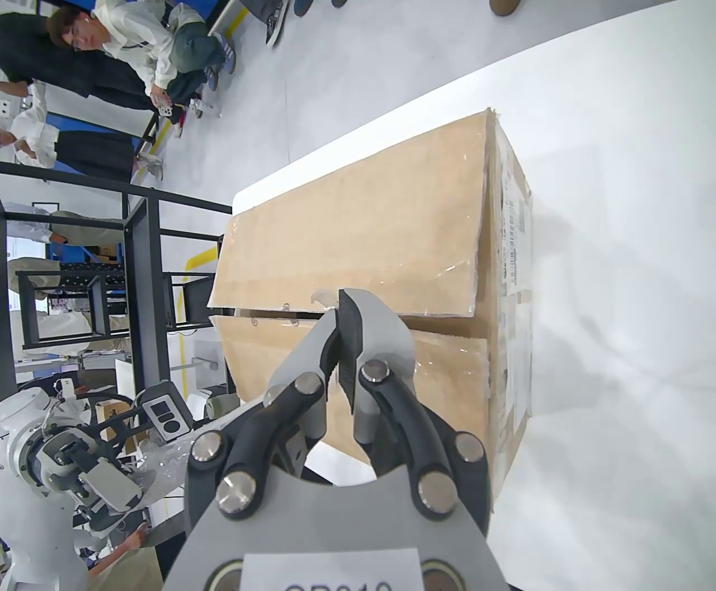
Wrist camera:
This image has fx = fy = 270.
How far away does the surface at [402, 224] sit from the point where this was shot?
About 17.8 centimeters
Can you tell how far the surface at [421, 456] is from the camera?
About 6.3 centimeters
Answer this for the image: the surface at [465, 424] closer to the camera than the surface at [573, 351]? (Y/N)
Y
